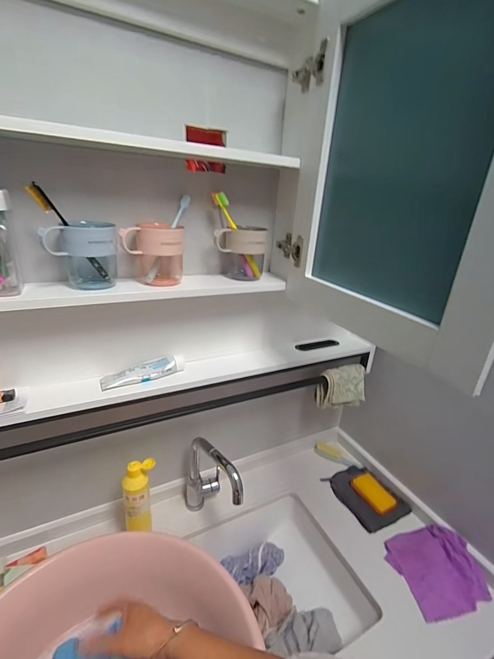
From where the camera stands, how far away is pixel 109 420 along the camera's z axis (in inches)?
30.20

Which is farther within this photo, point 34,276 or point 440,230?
point 34,276

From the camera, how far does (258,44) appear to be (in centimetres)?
58.4

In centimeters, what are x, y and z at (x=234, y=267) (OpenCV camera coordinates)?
(-2.6, -12.9, 68.1)

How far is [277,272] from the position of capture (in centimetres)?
75.7

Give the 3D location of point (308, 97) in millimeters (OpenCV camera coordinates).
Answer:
(107, -405, 571)

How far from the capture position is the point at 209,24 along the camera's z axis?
1.872ft

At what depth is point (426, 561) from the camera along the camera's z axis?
73.2cm

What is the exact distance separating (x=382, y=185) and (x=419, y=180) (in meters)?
0.078

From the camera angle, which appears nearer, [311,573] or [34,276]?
[34,276]

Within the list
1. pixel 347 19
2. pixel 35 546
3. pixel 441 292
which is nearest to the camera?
pixel 441 292

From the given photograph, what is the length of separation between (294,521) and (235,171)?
2.867ft

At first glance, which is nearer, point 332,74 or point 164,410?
point 332,74

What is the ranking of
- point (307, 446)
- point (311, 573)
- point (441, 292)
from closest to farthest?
point (441, 292) → point (311, 573) → point (307, 446)

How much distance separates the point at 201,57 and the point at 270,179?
0.244m

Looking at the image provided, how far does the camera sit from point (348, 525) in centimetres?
82.0

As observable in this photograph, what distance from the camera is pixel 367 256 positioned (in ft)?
1.858

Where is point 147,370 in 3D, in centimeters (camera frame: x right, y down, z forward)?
(-20.0, 8.3, 65.9)

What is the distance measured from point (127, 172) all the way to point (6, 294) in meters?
0.280

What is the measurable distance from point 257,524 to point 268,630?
0.763 feet

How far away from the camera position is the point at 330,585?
0.779m

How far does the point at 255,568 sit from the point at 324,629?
7.79 inches

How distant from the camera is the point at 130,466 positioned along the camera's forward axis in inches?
26.29
